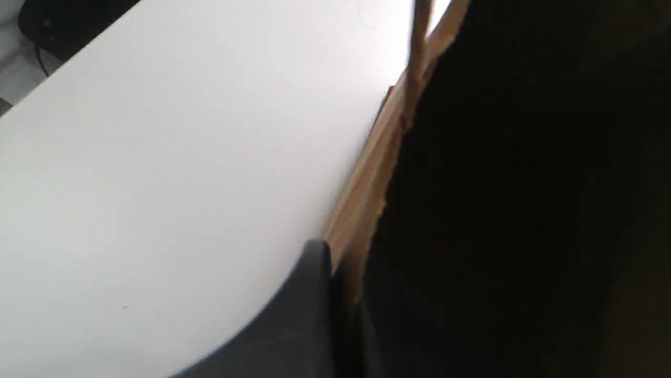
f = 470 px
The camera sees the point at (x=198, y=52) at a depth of 37.1 cm.
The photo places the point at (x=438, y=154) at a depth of 32.2 cm.
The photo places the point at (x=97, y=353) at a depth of 29.0 cm.
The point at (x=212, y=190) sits 33.0 cm from the camera.
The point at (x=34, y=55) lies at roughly 111.8 cm from the camera.
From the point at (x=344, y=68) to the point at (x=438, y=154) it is 10.4 cm.
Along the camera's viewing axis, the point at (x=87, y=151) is 33.7 cm out.
